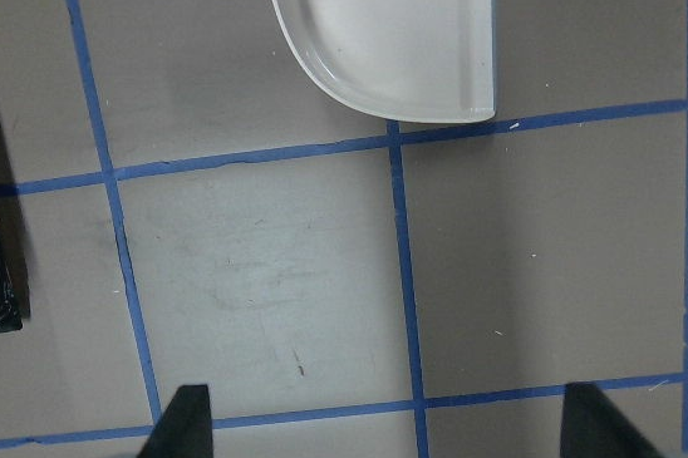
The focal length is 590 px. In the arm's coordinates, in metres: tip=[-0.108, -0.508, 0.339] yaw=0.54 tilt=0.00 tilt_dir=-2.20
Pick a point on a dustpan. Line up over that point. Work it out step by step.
Dustpan: at (387, 25)
Going straight down, the gripper lands at: (370, 209)
Error right in the picture ≈ 0.014 m
Error up in the picture ≈ 0.144 m
Picture right, in the arm's axes = (cos(yaw), sin(yaw)) = (cos(0.54), sin(0.54)) = (0.858, 0.514)
Picture up, in the arm's axes = (-sin(yaw), cos(yaw)) = (-0.514, 0.858)
Move = error right * picture right + error up * picture up = 0.014 * (0.858, 0.514) + 0.144 * (-0.514, 0.858) = (-0.062, 0.131) m
New position = tip + move = (-0.108, -0.508) + (-0.062, 0.131) = (-0.170, -0.377) m
Length of the move = sqrt((-0.062)^2 + 0.131^2) = 0.145 m
Lined up already (within 0.02 m)? 0.145 >= 0.02, so no
